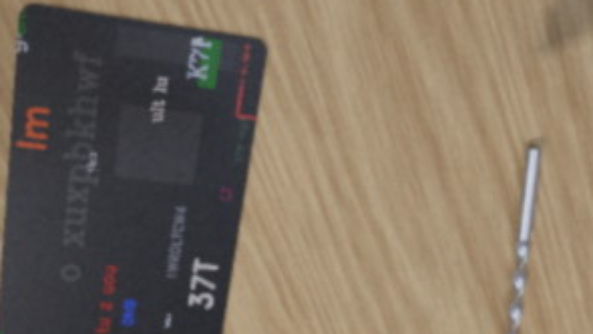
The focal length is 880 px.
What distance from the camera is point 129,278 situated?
0.22 m

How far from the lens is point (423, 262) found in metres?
0.23

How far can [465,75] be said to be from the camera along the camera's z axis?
0.21 m

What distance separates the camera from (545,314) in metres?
0.24

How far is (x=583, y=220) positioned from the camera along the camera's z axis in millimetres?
231

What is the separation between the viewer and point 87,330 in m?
0.23

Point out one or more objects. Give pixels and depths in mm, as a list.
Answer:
- card (125, 186): 213 mm

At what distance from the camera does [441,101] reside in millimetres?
215
